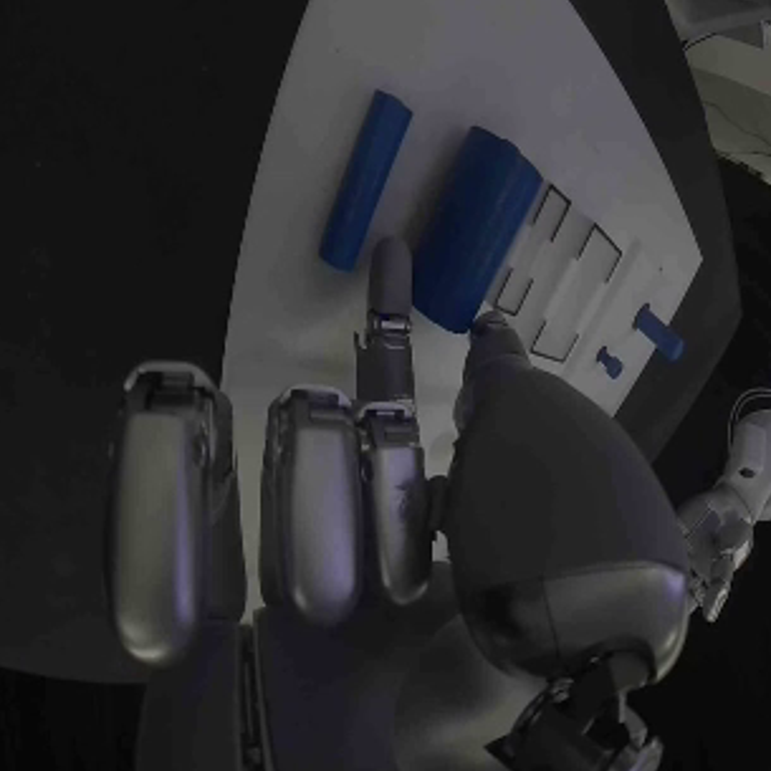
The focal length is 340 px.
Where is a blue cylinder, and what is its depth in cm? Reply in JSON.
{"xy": [491, 190], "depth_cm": 11.5}
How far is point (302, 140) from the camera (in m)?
0.104
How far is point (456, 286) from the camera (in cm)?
12.8
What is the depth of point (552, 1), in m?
0.113
